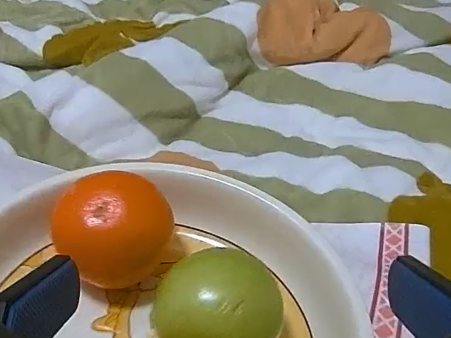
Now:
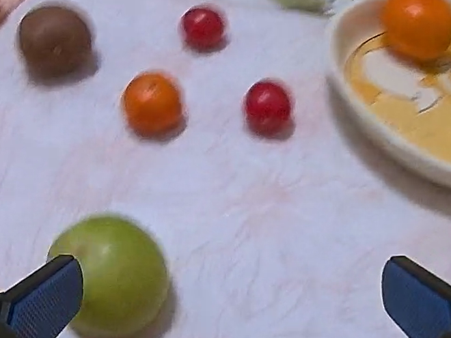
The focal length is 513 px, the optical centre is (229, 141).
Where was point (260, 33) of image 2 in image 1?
out of view
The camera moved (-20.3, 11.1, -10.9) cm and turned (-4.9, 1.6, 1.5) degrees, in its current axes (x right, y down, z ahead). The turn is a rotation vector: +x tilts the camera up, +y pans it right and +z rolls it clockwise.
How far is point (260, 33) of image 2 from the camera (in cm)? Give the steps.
Same point in image 1: out of view, so can't triangulate
Estimated depth ≈ 37.7 cm
